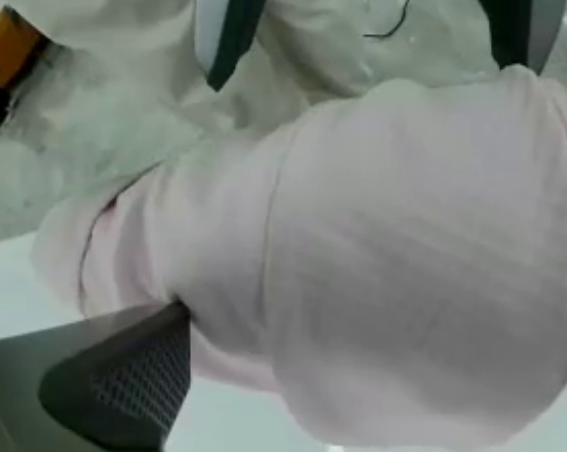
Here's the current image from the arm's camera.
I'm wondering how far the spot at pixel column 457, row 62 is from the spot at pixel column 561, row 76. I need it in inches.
approximately 11in

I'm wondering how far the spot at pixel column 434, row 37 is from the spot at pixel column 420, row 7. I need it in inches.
approximately 6in

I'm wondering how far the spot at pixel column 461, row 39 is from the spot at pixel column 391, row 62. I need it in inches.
approximately 9in

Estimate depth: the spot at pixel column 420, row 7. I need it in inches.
approximately 30in

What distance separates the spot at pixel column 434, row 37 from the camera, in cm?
approximately 71cm

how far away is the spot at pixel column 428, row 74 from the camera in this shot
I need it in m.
approximately 0.70m

